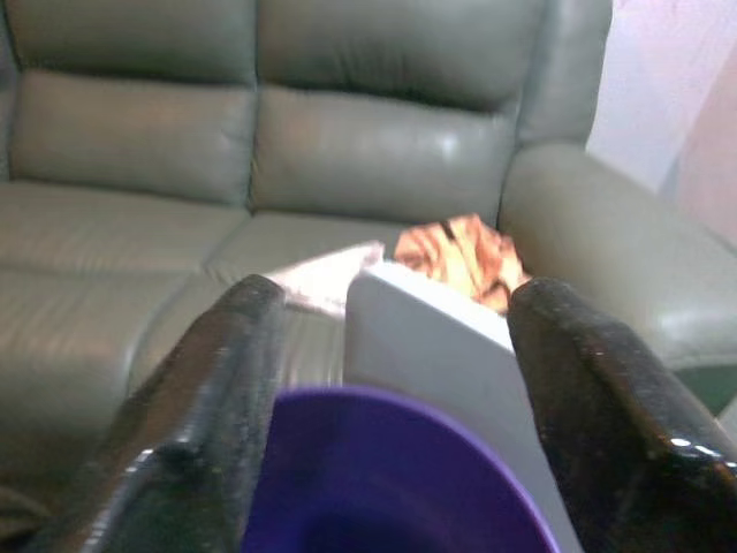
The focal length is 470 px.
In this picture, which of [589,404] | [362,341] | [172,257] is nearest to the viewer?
[589,404]

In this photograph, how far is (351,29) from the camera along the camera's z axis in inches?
34.21

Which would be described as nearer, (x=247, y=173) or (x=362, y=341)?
(x=362, y=341)

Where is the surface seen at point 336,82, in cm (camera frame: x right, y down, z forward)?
(-5.8, -38.6, 93.6)

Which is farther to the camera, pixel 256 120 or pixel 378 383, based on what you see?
pixel 256 120

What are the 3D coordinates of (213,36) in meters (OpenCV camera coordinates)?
(-0.296, -0.463, 0.904)

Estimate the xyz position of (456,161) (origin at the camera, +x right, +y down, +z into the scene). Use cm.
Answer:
(18.0, -22.3, 92.7)

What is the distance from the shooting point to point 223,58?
0.927 m

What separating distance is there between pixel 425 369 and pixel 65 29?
0.987 m

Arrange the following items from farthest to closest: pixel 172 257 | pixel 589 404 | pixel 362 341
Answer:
1. pixel 172 257
2. pixel 362 341
3. pixel 589 404

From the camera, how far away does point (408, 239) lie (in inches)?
32.87

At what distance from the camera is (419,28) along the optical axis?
859 mm

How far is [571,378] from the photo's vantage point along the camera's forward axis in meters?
0.072

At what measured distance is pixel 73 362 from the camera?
0.607 m

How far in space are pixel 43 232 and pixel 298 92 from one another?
54.4 cm

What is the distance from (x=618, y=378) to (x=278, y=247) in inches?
31.90

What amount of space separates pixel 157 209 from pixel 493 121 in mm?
696

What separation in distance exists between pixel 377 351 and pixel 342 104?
2.069ft

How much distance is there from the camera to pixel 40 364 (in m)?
0.606

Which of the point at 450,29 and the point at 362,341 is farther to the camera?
the point at 450,29

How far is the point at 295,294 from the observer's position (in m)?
0.760

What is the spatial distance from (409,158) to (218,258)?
1.350ft

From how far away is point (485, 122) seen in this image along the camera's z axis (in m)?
0.941
